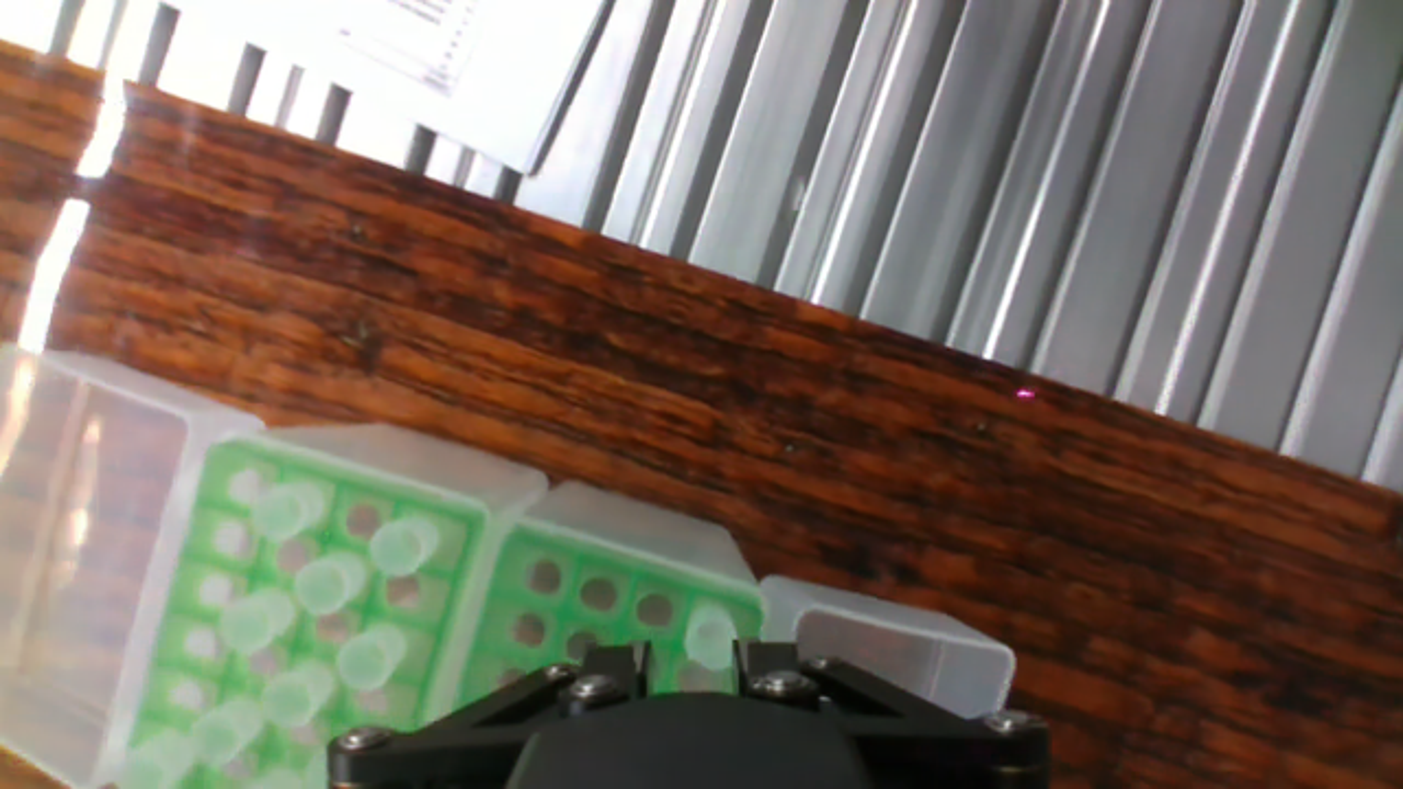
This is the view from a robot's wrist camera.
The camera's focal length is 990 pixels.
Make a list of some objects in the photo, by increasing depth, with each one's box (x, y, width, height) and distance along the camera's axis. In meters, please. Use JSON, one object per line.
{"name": "clear plastic box", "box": [121, 425, 427, 364], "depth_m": 0.287}
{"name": "clear plastic box", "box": [458, 482, 305, 222], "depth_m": 0.300}
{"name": "clear plastic box", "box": [0, 346, 261, 441], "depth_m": 0.383}
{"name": "white paper sheet", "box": [167, 0, 440, 173], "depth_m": 0.421}
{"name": "corrugated metal panel", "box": [0, 0, 1403, 489], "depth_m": 0.433}

